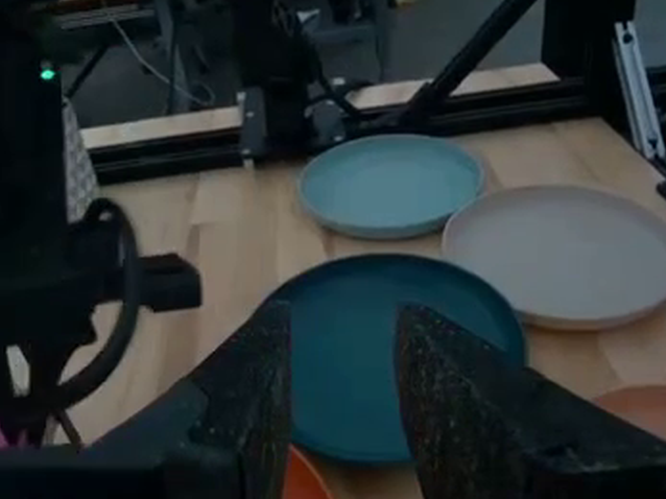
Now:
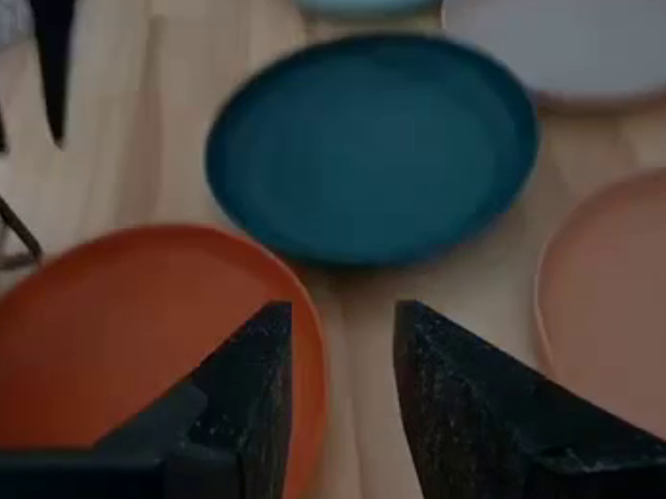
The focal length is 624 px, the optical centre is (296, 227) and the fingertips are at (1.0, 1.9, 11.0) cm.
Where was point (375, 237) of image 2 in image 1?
[387, 439]
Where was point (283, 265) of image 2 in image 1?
[308, 465]
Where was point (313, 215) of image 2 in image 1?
[333, 417]
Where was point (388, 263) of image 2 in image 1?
[401, 462]
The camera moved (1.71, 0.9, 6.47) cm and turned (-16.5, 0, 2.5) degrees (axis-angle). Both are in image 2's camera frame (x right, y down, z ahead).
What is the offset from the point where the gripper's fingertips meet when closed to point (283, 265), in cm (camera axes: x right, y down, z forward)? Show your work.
In image 1: (308, 465)
Lens distortion: small
Corrected for the turn = (308, 465) rotated by (16.5, 0, -2.5) degrees = (313, 274)
Parallax in x = 313 - 283 = 30 px
Pixels from centre = 313 - 296 = 17 px
Depth = (focal length * move right - pixels from centre * move ahead) / parallax = (624 * 1.71 - 17 * 6.47) / 30 = (1067.04 - 109.99) / 30 = 957.05 / 30 = 31.9 cm
Right of the camera = (x - centre x) * depth / focal length = (283 - 296) * 31.9 / 624 = -0.7 cm
Down from the camera = (y - centre y) * depth / focal length = (265 - 227) * 31.9 / 624 = 1.9 cm
Offset = (right, down, depth) - fingertips = (-0.7, 1.9, 31.9) - (1.0, 1.9, 11.0) = (-1.7, 0.0, 20.9) cm
Between the fingers? no
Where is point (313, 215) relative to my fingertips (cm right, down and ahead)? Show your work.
In image 1: (333, 417)
Lens distortion: small
Corrected for the turn = (333, 417) rotated by (16.5, 0, -2.5) degrees = (335, 230)
Parallax in x = 335 - 313 = 22 px
Pixels from centre = 335 - 296 = 39 px
Depth = (focal length * move right - pixels from centre * move ahead) / parallax = (624 * 1.71 - 39 * 6.47) / 22 = (1067.04 - 252.33) / 22 = 814.71 / 22 = 37.0 cm
Right of the camera = (x - centre x) * depth / focal length = (313 - 296) * 37.0 / 624 = 1.0 cm
Down from the camera = (y - centre y) * depth / focal length = (215 - 227) * 37.0 / 624 = -0.7 cm
Offset = (right, down, depth) - fingertips = (1.0, -0.7, 37.0) - (1.0, 1.9, 11.0) = (0.0, -2.6, 26.0) cm
Between the fingers? no
